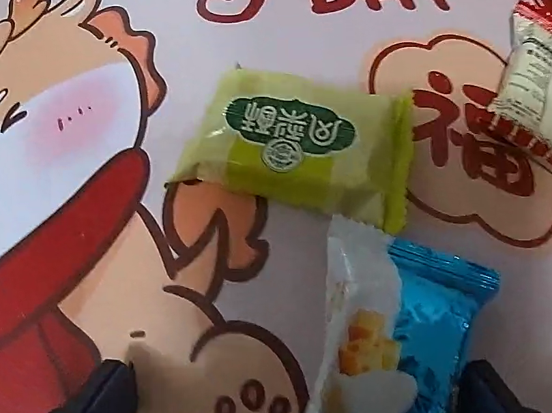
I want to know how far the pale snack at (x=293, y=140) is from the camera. 0.117 m.
